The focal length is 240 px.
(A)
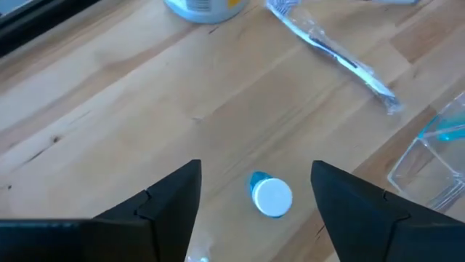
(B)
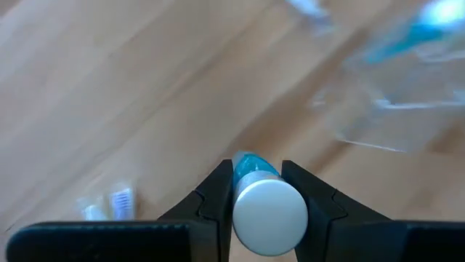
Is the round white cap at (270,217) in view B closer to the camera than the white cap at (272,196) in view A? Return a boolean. True
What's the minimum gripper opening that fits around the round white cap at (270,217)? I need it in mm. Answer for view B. 22 mm.
